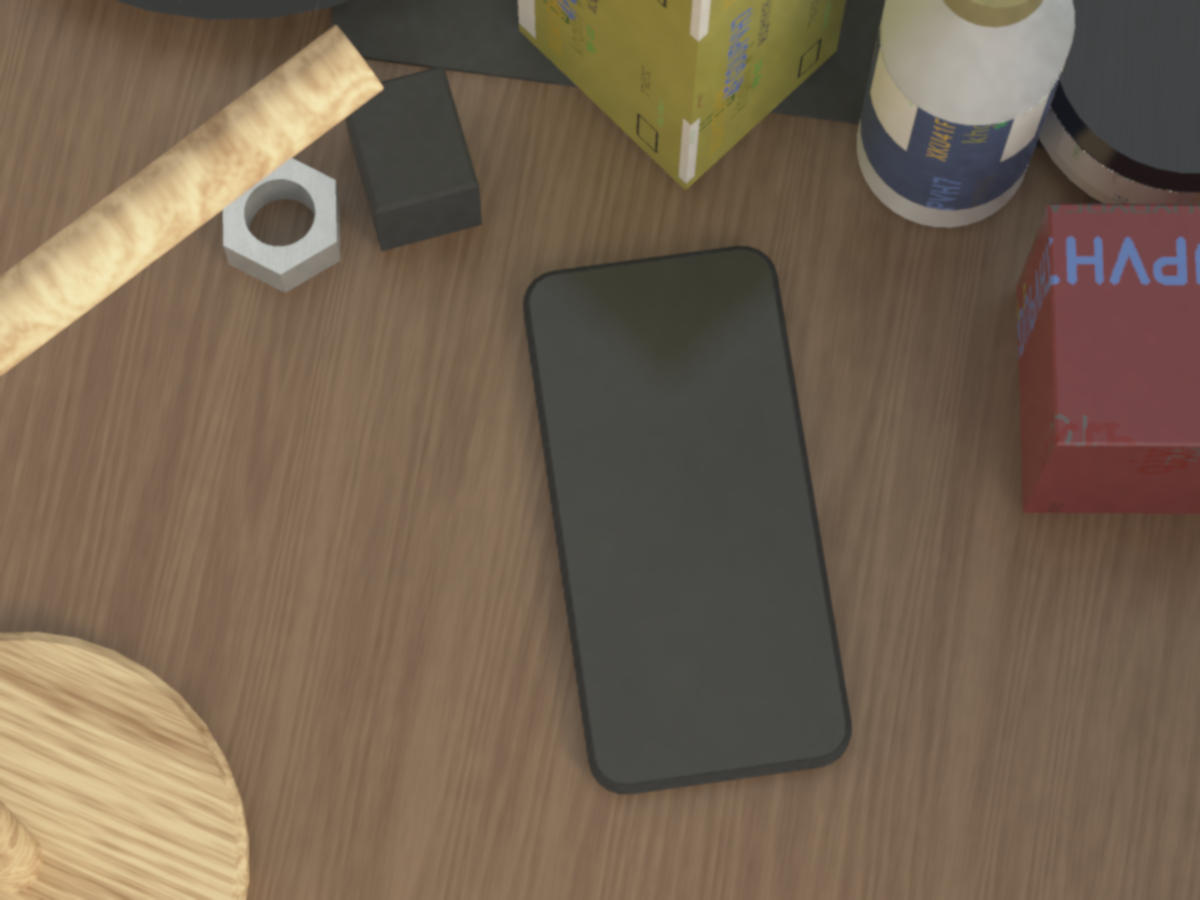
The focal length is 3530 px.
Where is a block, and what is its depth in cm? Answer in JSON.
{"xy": [414, 160], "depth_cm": 98.8}
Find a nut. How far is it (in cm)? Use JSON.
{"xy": [298, 255], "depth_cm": 99.9}
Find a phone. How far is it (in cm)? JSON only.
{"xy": [685, 521], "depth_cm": 98.8}
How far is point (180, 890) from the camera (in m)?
0.953
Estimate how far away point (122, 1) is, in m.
1.016
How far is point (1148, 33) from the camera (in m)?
0.997
